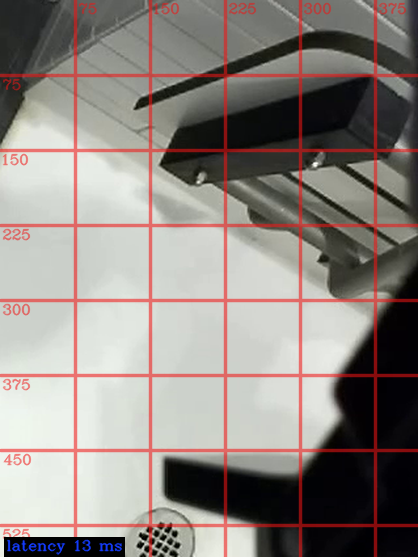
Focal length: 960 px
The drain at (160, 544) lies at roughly 4.8 feet from the camera.
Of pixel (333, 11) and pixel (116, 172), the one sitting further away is pixel (116, 172).
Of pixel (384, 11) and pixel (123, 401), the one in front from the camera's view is pixel (384, 11).
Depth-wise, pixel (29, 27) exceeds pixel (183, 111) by 1.4 feet.
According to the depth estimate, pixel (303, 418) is 5.0 feet from the camera.
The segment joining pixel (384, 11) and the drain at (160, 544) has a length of 3.2 feet.
